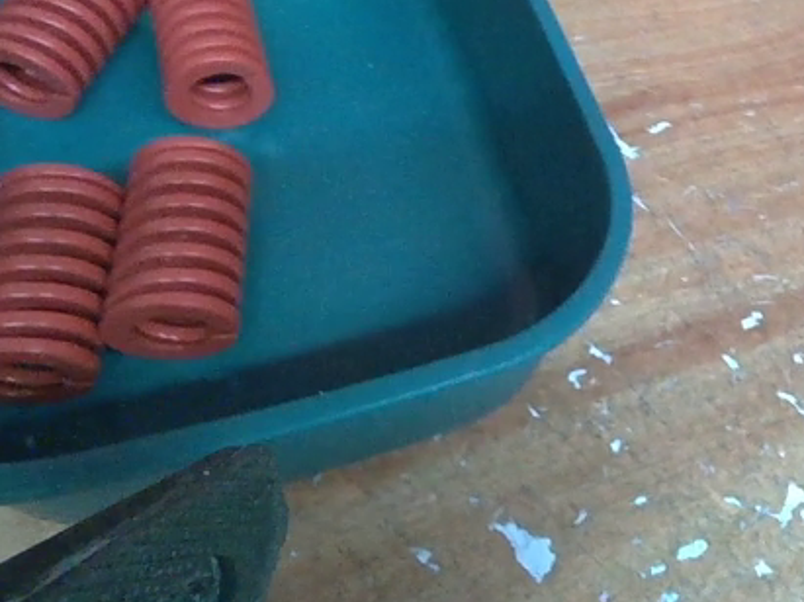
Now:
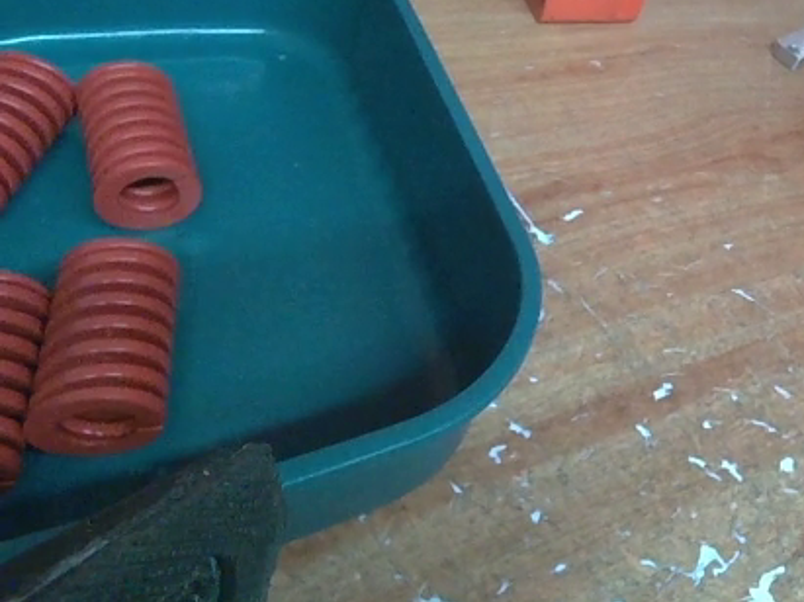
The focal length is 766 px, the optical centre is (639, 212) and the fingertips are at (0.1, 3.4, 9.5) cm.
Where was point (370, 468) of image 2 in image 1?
[442, 396]
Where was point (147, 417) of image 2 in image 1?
[221, 324]
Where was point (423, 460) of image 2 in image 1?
[501, 386]
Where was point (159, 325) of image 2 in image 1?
[231, 230]
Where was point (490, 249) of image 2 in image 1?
[575, 164]
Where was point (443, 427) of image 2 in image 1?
[523, 357]
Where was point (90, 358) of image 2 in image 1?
[164, 262]
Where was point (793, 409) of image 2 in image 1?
out of view
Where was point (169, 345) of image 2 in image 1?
[242, 251]
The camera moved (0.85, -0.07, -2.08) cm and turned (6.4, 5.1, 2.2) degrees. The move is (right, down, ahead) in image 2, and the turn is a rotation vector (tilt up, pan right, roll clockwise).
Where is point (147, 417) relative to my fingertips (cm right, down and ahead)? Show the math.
Match in image 1: (221, 324)
Lens distortion: small, but the parallax is too slight for a reliable depth
Depth ~ 19.2 cm
Right of the camera ~ -12.5 cm
Down from the camera ~ 5.2 cm
From the fingertips = (right, down, depth) - fingertips = (-12.5, 5.2, 19.2) - (0.1, 3.4, 9.5) = (-12.6, 1.8, 9.7) cm
Between the fingers? no
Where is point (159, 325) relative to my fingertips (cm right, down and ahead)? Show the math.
Match in image 1: (231, 230)
Lens distortion: small, but the parallax is too slight for a reliable depth
Depth ~ 20.5 cm
Right of the camera ~ -13.0 cm
Down from the camera ~ 3.1 cm
From the fingertips = (right, down, depth) - fingertips = (-13.0, 3.1, 20.5) - (0.1, 3.4, 9.5) = (-13.1, -0.3, 11.0) cm
Between the fingers? no
